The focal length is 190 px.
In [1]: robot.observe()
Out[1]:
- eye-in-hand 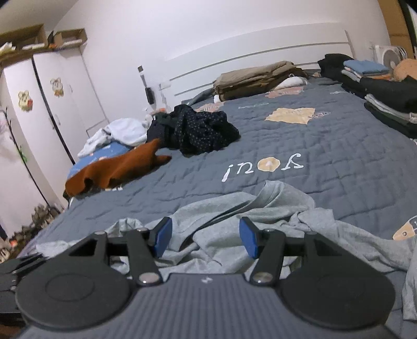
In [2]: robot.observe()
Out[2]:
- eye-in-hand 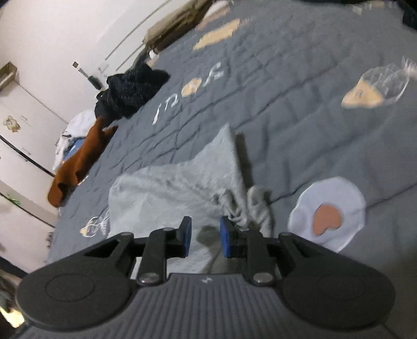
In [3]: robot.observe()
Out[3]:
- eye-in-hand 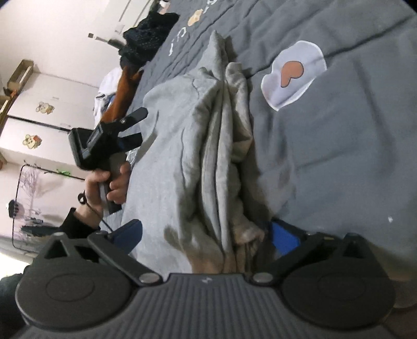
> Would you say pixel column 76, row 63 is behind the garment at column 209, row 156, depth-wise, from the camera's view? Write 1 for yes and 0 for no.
1
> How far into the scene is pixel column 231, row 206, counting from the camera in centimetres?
13.6 cm.
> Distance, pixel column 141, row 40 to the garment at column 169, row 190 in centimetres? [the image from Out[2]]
167.4 cm.
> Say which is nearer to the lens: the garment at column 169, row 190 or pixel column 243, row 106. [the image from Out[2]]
The garment at column 169, row 190.
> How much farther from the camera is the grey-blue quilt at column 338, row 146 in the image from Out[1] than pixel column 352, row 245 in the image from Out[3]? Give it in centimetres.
34.9 cm.
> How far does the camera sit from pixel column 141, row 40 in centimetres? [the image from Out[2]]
129.0 cm.
